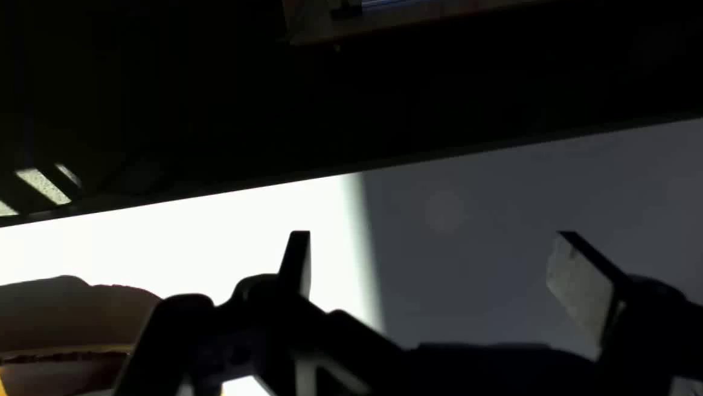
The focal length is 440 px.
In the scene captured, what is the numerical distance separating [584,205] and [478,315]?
0.171m

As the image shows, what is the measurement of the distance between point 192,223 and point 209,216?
0.023 meters

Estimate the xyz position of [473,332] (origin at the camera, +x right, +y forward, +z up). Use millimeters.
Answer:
(145, 526, -160)

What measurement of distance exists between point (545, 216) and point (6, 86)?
1.034 metres

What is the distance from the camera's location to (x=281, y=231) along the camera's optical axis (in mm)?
505

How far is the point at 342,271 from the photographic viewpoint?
0.516 metres

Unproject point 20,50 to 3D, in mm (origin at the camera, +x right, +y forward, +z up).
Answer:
(-665, 889, 296)

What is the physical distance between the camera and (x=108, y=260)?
0.516m

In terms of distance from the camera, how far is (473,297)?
1.701ft

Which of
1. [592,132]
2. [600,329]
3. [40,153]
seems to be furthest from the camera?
[40,153]

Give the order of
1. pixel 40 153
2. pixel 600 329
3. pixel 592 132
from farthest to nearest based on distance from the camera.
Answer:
pixel 40 153 > pixel 592 132 > pixel 600 329

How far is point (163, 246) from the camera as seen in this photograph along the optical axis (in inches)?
20.10

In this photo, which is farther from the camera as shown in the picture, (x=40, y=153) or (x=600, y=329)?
(x=40, y=153)

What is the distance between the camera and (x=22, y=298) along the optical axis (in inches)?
20.85

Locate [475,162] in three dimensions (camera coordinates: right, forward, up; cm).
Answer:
(13.5, 48.8, 3.9)

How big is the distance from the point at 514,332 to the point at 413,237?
0.551ft

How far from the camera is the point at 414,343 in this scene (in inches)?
20.88

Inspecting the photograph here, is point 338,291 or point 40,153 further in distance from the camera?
point 40,153

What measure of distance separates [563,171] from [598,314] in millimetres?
393

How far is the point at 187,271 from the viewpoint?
516 millimetres

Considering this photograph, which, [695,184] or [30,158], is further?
[30,158]

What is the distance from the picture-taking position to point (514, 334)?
0.523 meters

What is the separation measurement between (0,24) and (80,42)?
0.547ft
